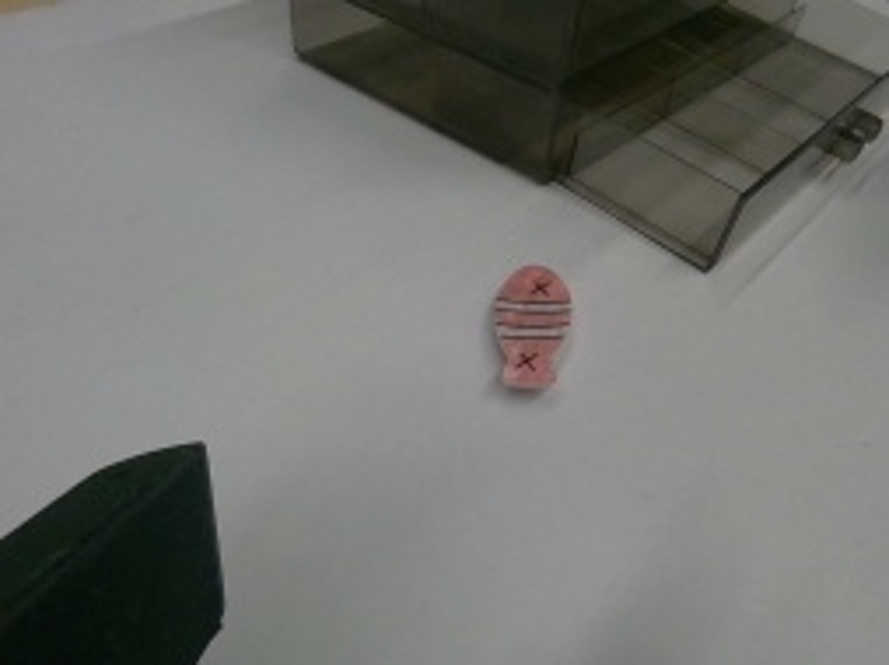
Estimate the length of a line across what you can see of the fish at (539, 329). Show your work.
Actual size ≈ 2.2 cm
Edge pixels: (495, 329), (568, 329)
Size in pixels = 568 - 495 = 73 px
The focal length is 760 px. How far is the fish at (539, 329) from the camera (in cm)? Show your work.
Distance from the camera = focal length · actual size / size in pixels = 760 · 2.2 / 73 = 22.9 cm
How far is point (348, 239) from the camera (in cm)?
24.5
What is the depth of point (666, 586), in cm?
17.8
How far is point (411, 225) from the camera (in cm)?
25.5
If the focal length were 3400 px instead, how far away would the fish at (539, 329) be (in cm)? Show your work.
Distance from the camera = focal length · actual size / size in pixels = 3400 · 2.2 / 73 = 102.5 cm
